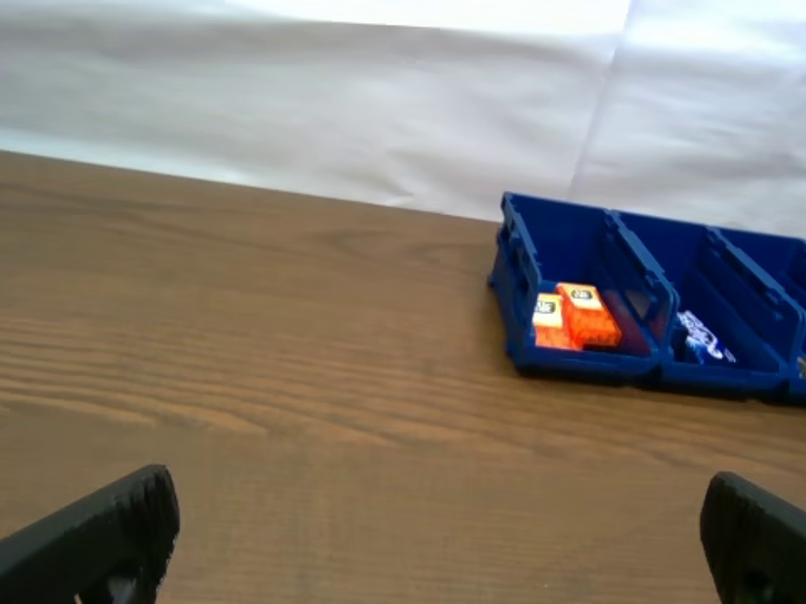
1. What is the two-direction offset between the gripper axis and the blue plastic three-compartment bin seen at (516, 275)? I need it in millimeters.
Move the gripper 47 mm right and 92 mm down.
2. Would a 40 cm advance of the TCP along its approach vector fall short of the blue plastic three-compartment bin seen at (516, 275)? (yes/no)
No
